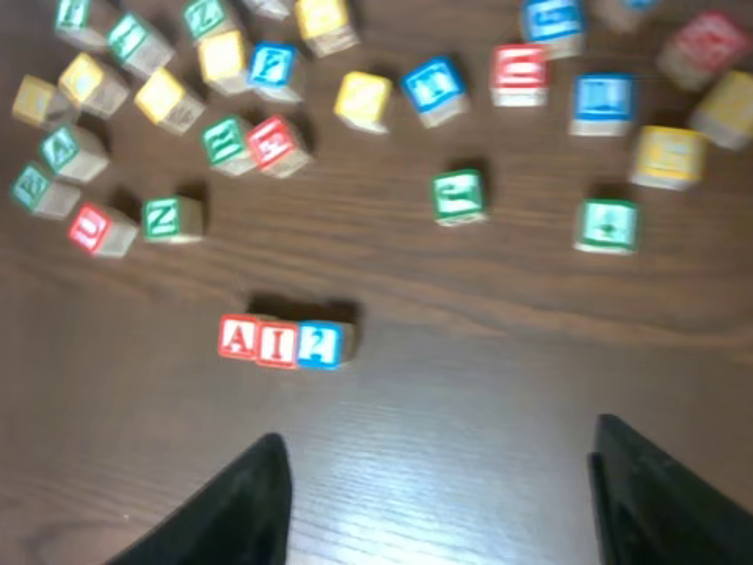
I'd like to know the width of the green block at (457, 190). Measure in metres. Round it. approximately 0.03 metres
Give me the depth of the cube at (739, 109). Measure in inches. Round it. approximately 12 inches
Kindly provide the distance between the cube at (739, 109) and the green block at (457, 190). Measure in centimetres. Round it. approximately 18 centimetres
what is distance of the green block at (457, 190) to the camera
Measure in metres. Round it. approximately 0.33 metres
